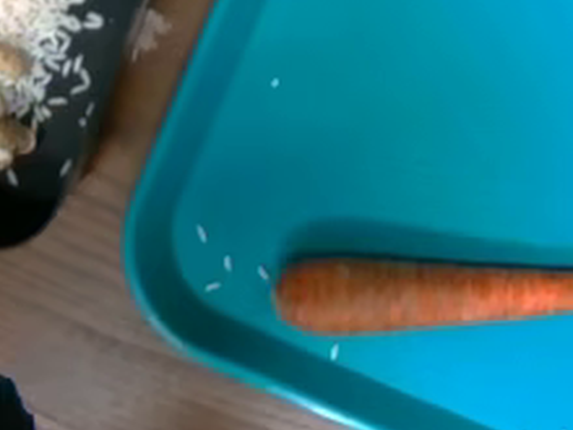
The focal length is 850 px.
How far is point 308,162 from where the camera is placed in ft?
1.05

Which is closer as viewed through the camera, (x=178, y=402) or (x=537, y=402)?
(x=537, y=402)

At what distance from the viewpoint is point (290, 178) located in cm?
32.3

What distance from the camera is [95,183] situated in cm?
33.6

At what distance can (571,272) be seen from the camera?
31.0 cm

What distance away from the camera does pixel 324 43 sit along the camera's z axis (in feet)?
1.01

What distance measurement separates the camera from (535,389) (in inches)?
13.03

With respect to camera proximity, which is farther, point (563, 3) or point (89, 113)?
point (89, 113)

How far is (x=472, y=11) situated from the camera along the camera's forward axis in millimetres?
299

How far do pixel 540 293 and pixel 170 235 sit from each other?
0.14 m

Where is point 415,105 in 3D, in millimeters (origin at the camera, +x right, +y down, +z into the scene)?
(48, -41, 310)

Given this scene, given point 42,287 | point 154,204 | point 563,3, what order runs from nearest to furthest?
point 563,3, point 154,204, point 42,287

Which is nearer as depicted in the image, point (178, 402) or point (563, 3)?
point (563, 3)

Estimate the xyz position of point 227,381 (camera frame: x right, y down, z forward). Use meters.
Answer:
(-0.021, 0.064, 0.349)

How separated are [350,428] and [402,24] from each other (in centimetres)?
16.1

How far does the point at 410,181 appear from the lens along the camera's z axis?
31.7cm

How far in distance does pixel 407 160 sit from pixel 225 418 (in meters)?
0.13

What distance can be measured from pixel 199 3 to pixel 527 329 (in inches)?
6.90

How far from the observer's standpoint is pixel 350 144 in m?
0.32

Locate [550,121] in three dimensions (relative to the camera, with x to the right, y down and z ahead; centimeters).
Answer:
(9.9, -3.5, 30.5)

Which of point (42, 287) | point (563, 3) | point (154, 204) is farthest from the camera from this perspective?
point (42, 287)

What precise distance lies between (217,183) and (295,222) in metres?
0.03

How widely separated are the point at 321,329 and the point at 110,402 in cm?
9.7
